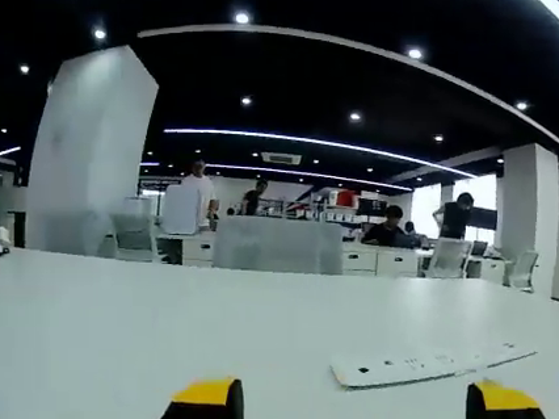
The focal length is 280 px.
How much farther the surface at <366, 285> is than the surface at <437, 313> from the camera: 0.9 feet.
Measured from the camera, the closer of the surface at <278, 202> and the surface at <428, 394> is the surface at <428, 394>.
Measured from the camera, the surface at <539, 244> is 8.4 feet away.
